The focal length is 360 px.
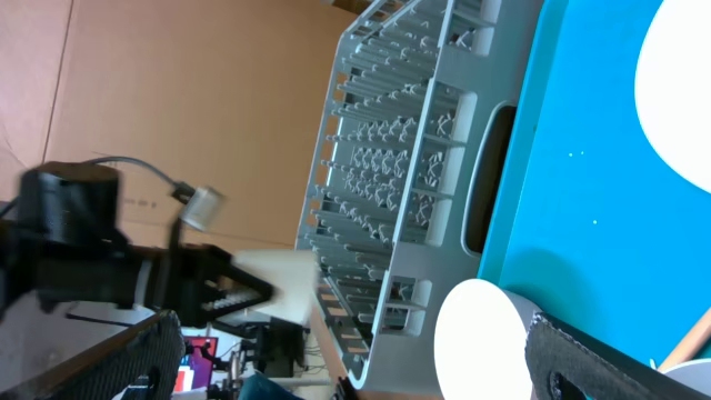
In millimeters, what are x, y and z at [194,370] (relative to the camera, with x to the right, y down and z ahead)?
(-1073, 1170, 2438)

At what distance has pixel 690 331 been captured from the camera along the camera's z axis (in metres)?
0.198

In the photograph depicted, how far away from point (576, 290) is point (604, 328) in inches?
1.25

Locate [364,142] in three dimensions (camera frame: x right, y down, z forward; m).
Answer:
(0.024, -0.108, 0.703)

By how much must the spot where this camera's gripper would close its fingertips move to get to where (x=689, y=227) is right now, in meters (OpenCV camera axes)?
(0.198, -0.018, 0.116)

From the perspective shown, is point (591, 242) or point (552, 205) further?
point (552, 205)

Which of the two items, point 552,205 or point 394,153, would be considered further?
point 394,153

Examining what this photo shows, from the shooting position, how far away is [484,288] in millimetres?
296

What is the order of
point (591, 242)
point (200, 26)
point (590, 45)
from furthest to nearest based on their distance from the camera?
1. point (200, 26)
2. point (590, 45)
3. point (591, 242)

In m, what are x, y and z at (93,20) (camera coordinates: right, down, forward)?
(-0.578, -0.398, 0.799)

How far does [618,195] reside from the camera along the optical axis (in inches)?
9.92

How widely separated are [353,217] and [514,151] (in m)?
0.412

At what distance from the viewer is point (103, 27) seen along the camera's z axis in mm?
806

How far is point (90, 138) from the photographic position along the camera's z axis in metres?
0.823

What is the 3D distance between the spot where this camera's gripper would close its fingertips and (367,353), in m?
0.370

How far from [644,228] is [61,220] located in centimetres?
44.0

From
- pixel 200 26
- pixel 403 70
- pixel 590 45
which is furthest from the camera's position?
pixel 200 26

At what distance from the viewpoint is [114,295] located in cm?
32.3

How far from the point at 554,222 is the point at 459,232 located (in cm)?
8.8

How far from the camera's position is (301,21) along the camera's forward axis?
3.062 ft

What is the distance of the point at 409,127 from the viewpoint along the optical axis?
20.58 inches

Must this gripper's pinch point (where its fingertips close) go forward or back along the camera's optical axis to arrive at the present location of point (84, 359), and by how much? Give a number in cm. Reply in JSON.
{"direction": "back", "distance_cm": 2.8}

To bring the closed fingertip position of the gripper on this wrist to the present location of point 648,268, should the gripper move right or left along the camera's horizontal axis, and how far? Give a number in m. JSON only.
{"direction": "right", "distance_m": 0.187}

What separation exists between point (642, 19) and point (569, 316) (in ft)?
0.733

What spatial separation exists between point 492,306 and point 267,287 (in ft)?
0.671

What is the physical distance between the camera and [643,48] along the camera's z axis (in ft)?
0.763

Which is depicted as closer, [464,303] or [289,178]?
[464,303]
